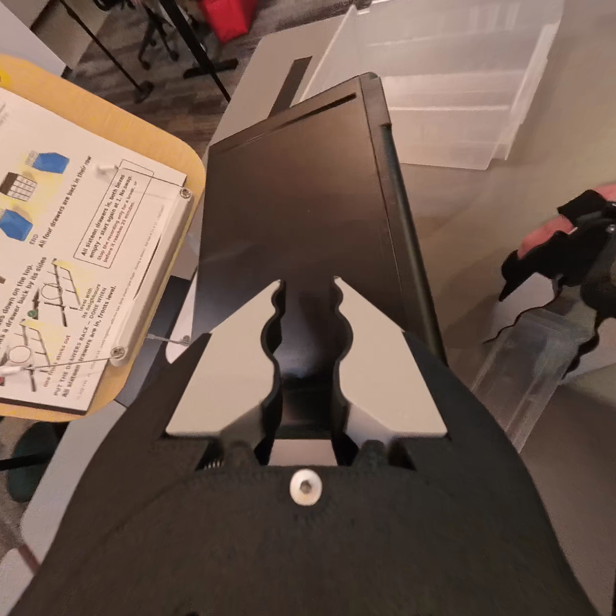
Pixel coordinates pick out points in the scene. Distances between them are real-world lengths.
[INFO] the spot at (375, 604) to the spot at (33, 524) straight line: 73.2cm.
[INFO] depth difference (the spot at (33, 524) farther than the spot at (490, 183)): 9.6cm.
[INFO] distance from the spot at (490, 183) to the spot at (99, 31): 540.6cm.
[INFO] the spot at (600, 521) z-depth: 23.4cm.
